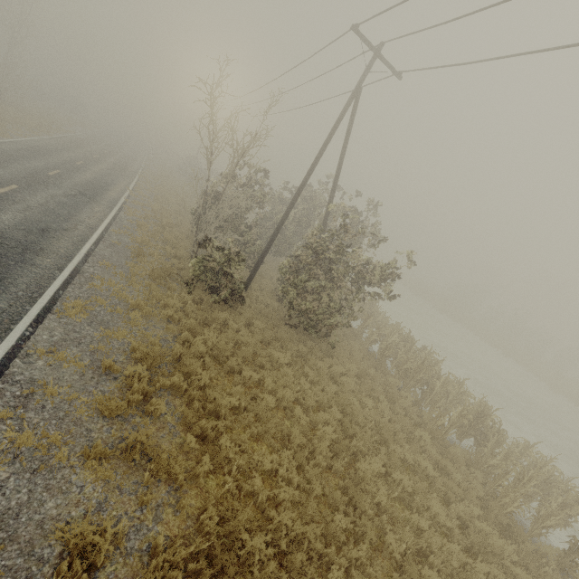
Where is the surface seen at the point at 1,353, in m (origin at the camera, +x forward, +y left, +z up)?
(5.84, 5.81, -1.29)

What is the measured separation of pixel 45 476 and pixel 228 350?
17.2ft

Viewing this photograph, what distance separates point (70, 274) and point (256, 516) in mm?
8801

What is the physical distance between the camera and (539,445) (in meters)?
16.0

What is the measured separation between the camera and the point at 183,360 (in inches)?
317

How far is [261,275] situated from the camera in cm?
1750

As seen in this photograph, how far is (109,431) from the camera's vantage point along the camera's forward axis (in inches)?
221

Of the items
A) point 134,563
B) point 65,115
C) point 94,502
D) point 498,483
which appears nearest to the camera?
point 134,563

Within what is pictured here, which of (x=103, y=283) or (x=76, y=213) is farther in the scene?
(x=76, y=213)

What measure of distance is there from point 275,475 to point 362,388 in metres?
5.68

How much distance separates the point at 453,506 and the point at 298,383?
5.40m

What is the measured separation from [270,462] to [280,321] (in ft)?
23.8

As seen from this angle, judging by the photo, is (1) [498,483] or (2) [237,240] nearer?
(1) [498,483]

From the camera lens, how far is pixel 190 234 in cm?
1906

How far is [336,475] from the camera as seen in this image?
7.46 meters

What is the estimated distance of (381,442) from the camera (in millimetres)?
9070

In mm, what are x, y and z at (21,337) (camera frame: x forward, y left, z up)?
(6395, 5925, -1069)

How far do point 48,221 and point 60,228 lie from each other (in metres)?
0.57

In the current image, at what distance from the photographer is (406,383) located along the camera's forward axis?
13586 mm

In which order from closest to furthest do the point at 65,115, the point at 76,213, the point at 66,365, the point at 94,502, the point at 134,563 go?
the point at 134,563 → the point at 94,502 → the point at 66,365 → the point at 76,213 → the point at 65,115

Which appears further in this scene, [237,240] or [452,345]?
[452,345]

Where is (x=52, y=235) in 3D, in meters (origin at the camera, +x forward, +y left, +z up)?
(10.68, 8.76, 1.99)
